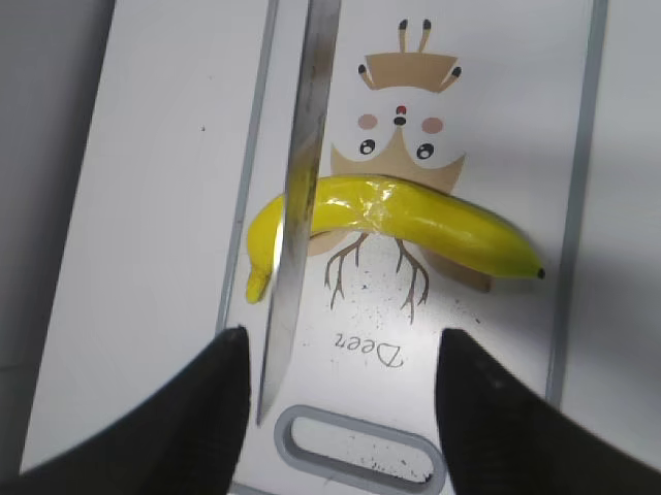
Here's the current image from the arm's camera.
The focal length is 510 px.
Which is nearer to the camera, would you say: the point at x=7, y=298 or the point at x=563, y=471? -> the point at x=563, y=471
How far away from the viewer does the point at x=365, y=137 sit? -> approximately 33.3 cm
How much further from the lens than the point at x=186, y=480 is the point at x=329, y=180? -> approximately 23.1 cm
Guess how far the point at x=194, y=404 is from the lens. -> approximately 8.4 cm
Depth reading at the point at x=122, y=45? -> approximately 40.7 cm
